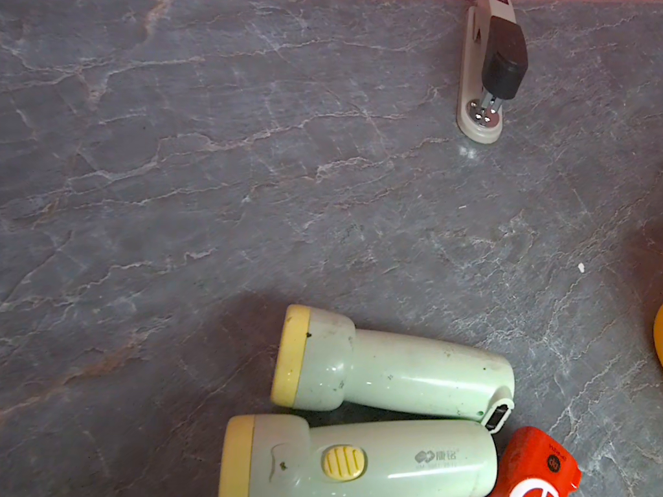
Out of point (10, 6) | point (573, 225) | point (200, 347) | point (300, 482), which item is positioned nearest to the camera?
point (300, 482)

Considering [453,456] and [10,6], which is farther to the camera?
[10,6]

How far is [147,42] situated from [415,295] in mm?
239

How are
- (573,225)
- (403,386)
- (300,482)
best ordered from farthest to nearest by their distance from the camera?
(573,225) > (403,386) > (300,482)

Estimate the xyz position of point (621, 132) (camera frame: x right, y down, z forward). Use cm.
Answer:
(27.0, -10.3, 37.0)

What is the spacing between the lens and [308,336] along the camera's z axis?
0.198 m

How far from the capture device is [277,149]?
308 mm

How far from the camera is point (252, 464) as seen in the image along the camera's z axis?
16.9cm

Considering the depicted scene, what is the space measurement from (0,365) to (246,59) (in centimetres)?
22.7

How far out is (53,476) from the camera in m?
0.206

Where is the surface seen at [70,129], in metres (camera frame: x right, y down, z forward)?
(-0.142, -0.061, 0.296)

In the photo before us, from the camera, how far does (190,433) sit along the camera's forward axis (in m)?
0.217

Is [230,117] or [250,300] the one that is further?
[230,117]

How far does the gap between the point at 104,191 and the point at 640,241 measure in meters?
0.369

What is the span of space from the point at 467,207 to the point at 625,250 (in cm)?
13.4

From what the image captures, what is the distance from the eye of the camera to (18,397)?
22.1cm

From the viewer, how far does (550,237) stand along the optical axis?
300 millimetres

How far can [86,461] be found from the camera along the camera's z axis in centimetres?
20.9

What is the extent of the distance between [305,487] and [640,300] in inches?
10.48

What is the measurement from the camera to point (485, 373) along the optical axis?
0.206 m

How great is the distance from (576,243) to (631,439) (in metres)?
0.135

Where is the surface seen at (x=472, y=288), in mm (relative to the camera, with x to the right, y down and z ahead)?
(92, 24, 271)

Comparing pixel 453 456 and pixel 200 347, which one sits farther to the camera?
pixel 200 347
